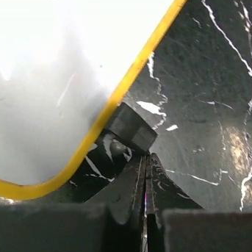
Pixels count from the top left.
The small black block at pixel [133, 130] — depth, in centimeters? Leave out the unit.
13.9
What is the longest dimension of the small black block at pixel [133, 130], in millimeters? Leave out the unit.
25
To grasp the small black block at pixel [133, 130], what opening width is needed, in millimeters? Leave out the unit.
15
